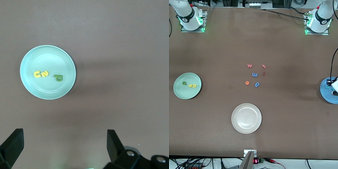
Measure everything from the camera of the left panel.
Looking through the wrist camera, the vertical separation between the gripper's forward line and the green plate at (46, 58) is 9.9cm up.
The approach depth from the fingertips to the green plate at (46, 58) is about 36.5cm.
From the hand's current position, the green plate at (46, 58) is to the left.
